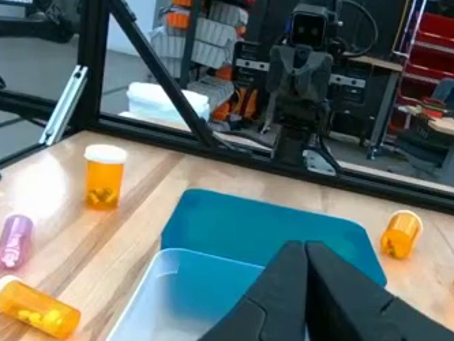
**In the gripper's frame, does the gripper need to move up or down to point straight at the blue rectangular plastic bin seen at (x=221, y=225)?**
down

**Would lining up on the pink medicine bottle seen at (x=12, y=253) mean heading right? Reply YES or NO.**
NO

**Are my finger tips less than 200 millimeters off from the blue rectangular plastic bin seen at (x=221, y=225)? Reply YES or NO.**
NO

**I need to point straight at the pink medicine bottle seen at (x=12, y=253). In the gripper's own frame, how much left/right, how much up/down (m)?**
left 0.223, then down 0.135

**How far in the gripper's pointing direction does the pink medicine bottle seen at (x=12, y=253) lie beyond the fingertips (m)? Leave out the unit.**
0.237

